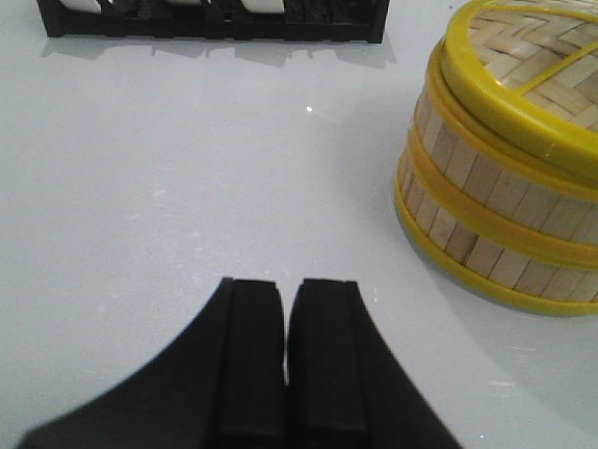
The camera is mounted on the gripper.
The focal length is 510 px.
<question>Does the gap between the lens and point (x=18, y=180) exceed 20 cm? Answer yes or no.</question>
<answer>yes</answer>
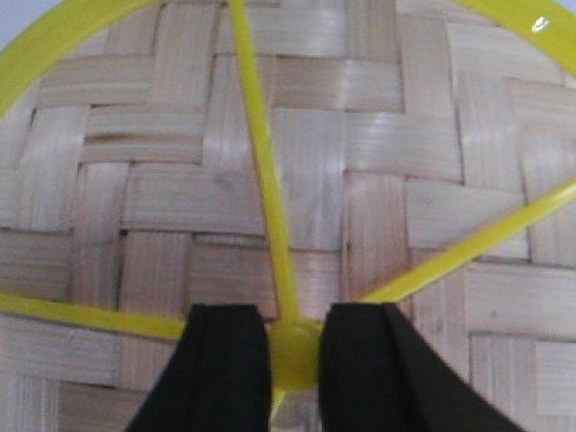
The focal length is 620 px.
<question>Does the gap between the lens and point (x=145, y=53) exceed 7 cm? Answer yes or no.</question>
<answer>yes</answer>
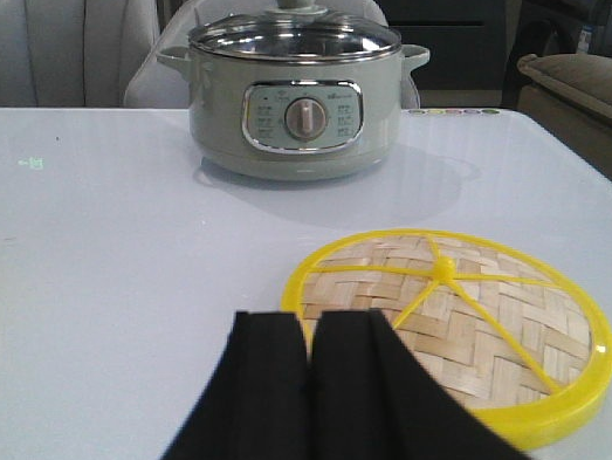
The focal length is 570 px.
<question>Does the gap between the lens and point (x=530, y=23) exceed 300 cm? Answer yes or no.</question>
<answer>no</answer>
